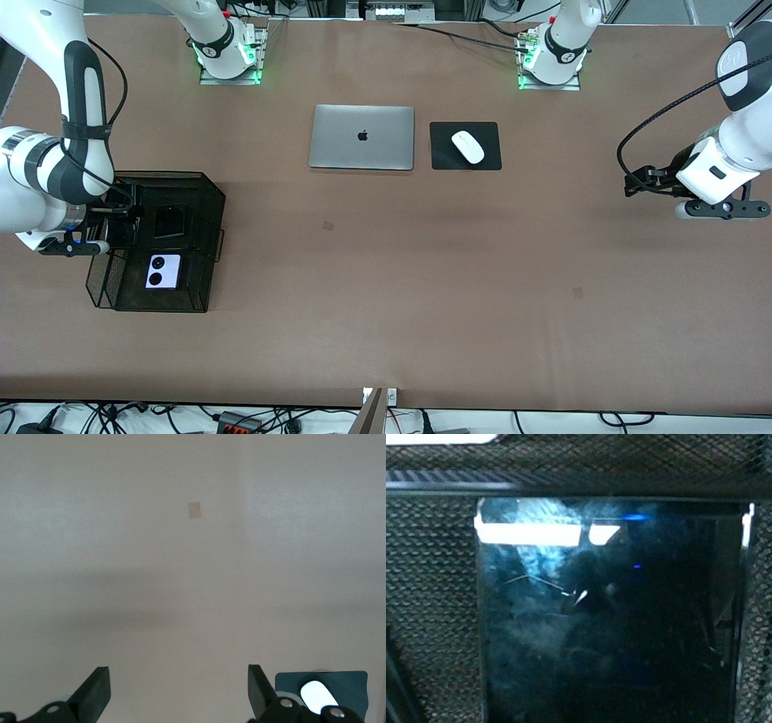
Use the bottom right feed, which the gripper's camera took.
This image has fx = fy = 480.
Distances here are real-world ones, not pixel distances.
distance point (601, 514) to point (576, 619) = 3 cm
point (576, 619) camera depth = 13 cm
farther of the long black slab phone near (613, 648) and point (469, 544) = point (469, 544)
